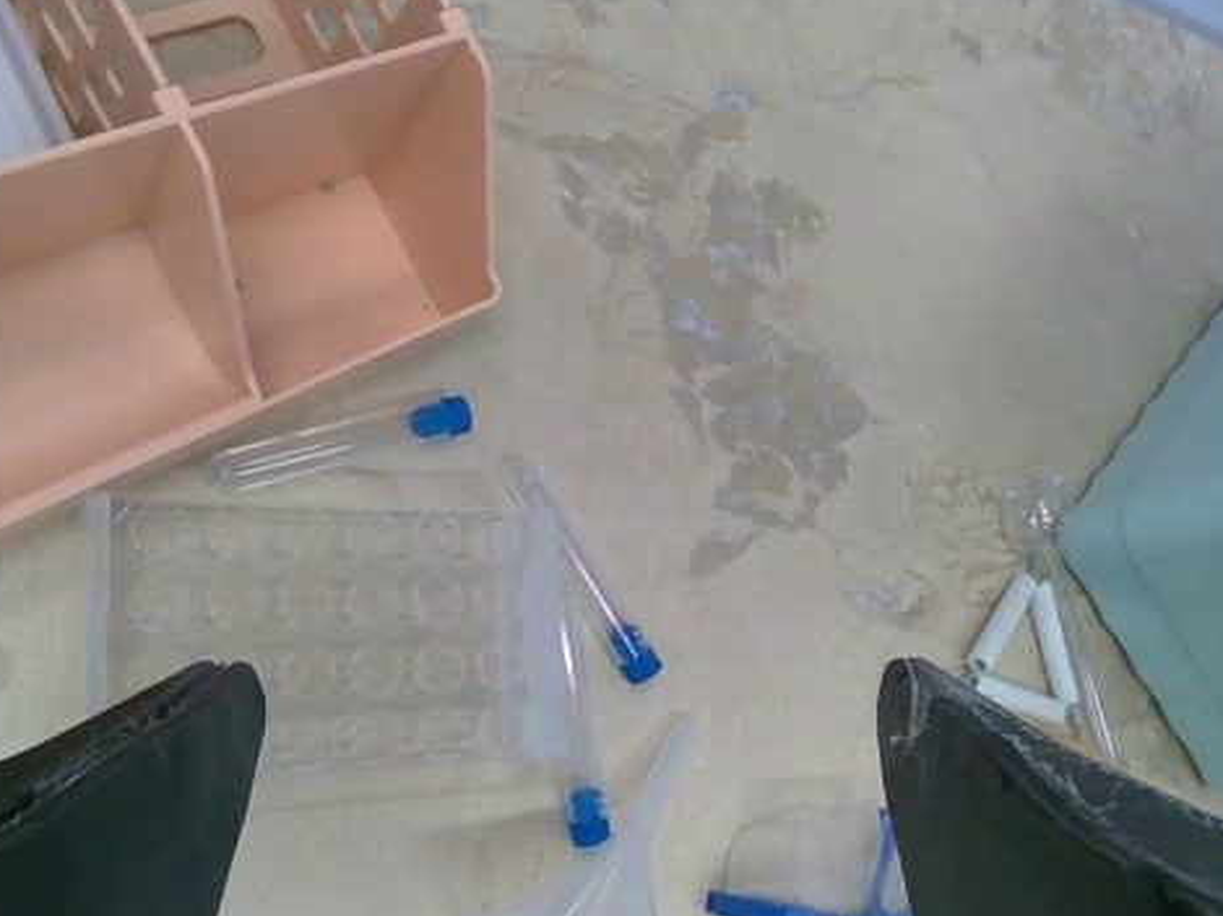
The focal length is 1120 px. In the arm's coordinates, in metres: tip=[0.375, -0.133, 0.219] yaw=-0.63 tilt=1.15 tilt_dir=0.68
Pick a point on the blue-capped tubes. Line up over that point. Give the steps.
Blue-capped tubes: at (578, 560)
Spot straight below the gripper: (235, 736)
Offset right in the image: about 0.110 m
Offset up in the image: about 0.062 m
Image right, in the arm's axes = (cos(yaw), sin(yaw)) = (cos(-0.63), sin(-0.63)) = (0.808, -0.589)
Image up, in the arm's axes = (-sin(yaw), cos(yaw)) = (0.589, 0.808)
Move = offset right * image right + offset up * image up = 0.110 * (0.808, -0.589) + 0.062 * (0.589, 0.808) = (0.125, -0.015) m
New position = tip + move = (0.375, -0.133) + (0.125, -0.015) = (0.500, -0.148) m
Length of the move = sqrt(0.125^2 + (-0.015)^2) = 0.126 m
Lined up before moving (within 0.02 m)? 0.126 >= 0.02, so no
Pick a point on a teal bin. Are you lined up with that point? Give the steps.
Teal bin: at (1221, 618)
Spot straight below the gripper: (235, 736)
Offset right in the image: about 0.377 m
Offset up in the image: about 0.053 m
Image right, in the arm's axes = (cos(yaw), sin(yaw)) = (cos(-0.63), sin(-0.63)) = (0.808, -0.589)
Image up, in the arm's axes = (-sin(yaw), cos(yaw)) = (0.589, 0.808)
Move = offset right * image right + offset up * image up = 0.377 * (0.808, -0.589) + 0.053 * (0.589, 0.808) = (0.336, -0.179) m
New position = tip + move = (0.375, -0.133) + (0.336, -0.179) = (0.711, -0.312) m
Length of the move = sqrt(0.336^2 + (-0.179)^2) = 0.381 m
Lined up (within 0.02 m)? 0.381 >= 0.02, so no
